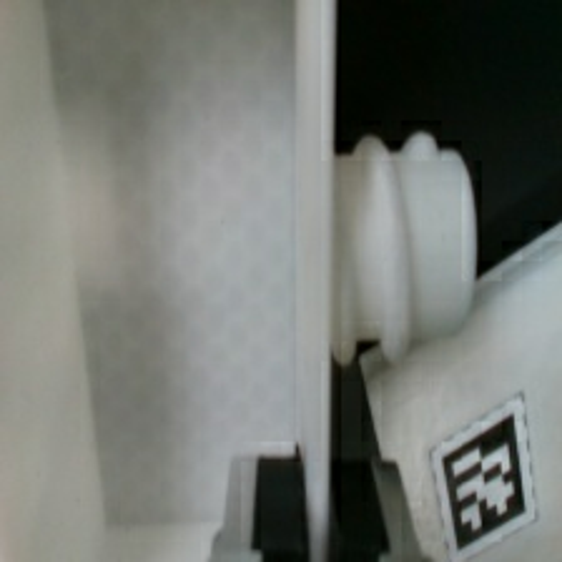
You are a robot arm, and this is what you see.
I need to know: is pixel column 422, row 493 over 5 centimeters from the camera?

Yes.

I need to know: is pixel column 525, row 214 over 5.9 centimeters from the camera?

Yes.

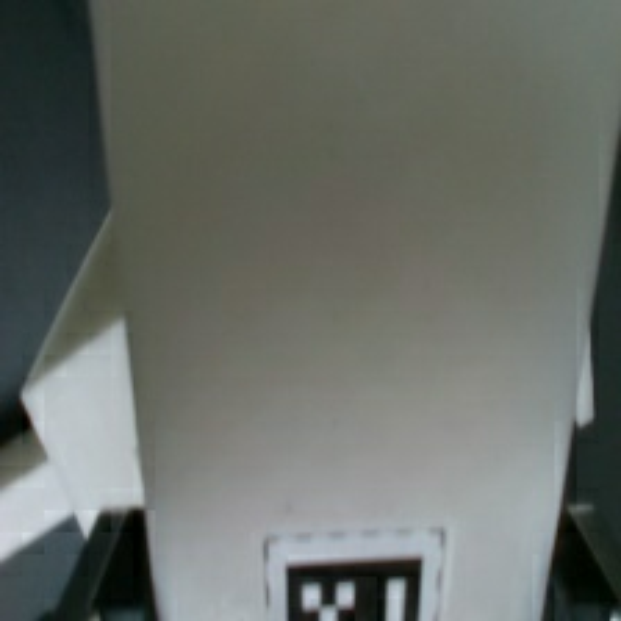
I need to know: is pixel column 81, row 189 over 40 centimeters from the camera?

No.

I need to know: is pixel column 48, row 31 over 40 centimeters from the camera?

No.

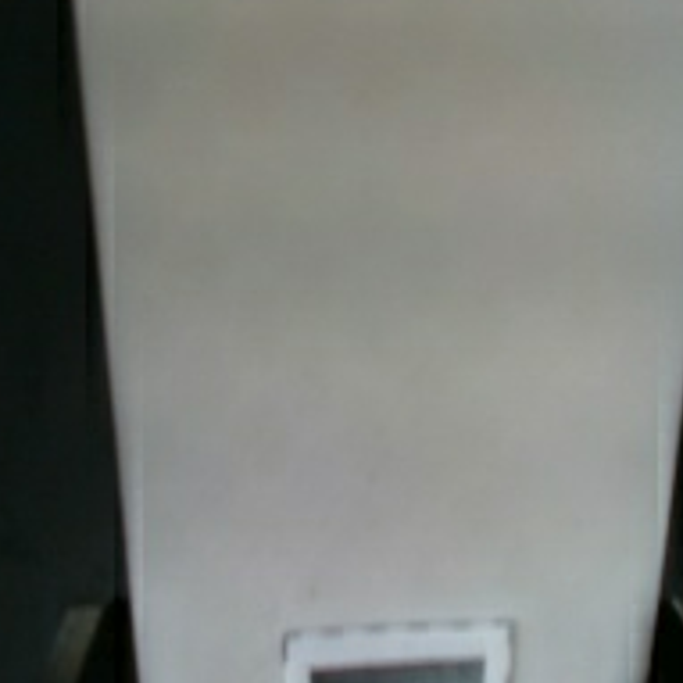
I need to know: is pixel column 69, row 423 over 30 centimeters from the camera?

No.

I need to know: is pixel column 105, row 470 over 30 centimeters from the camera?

No.

